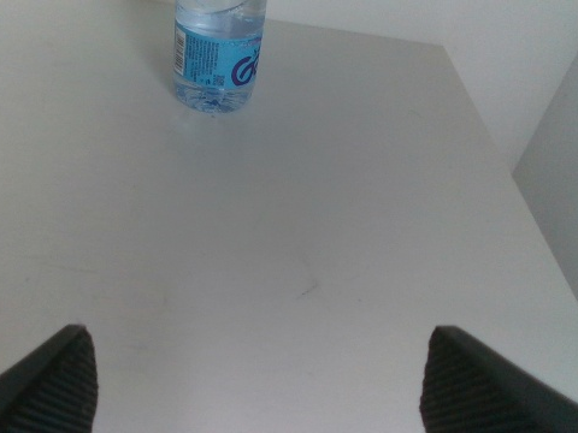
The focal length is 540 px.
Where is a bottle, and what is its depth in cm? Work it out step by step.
Pixel: (219, 24)
Endpoints: (175, 54), (258, 57)
Size in the image = sqrt((258 - 175)**2 + (57 - 54)**2) = 83 px
Physical size ~ 6.2 cm
Distance from the camera = focal length * physical size / size in the image = 540 * 6.2 / 83 = 40.3 cm
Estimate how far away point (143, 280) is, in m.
0.292
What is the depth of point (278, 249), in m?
0.325
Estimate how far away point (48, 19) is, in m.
0.547
